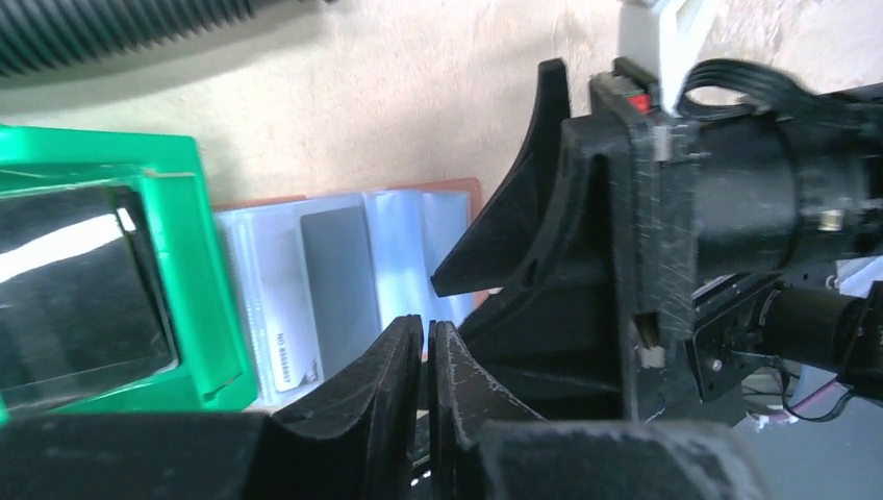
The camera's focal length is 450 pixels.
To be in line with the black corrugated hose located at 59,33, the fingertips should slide 130 millimeters to the left.
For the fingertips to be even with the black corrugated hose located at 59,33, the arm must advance 83 millimeters.
